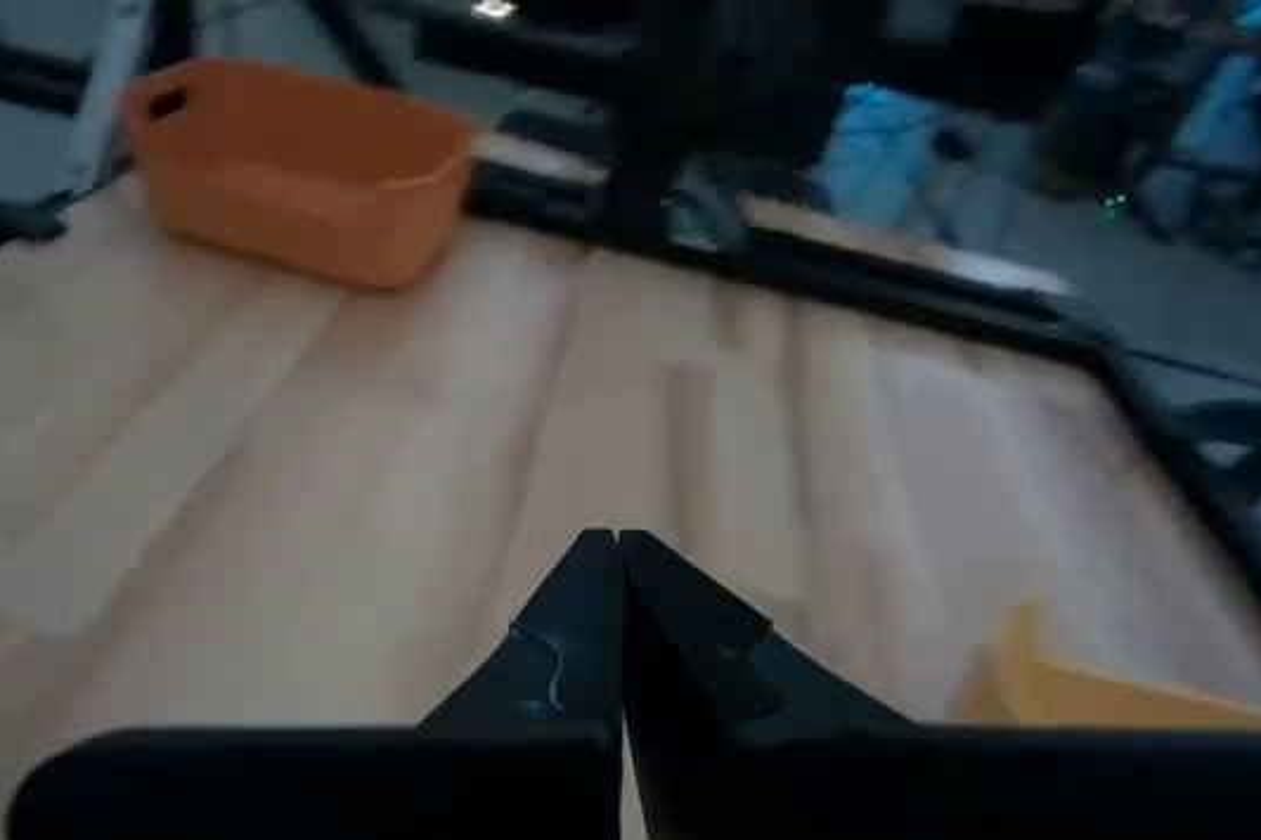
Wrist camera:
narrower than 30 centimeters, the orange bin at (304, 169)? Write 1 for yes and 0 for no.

1

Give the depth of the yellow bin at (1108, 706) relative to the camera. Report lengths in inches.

10.8 inches.

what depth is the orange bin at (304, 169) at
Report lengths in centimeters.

I'd estimate 56.1 centimeters.

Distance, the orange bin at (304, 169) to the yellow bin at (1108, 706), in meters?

Straight line: 0.553 meters.

